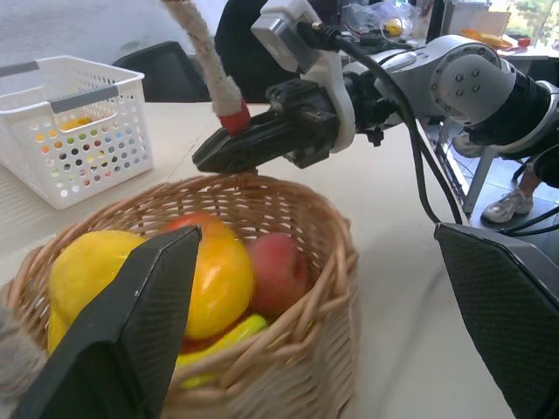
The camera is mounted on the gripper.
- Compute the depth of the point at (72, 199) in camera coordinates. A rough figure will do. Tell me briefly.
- 45 cm or so.
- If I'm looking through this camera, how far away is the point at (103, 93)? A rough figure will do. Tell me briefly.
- I'd say 42 cm.
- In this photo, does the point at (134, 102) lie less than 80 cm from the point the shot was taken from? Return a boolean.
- true
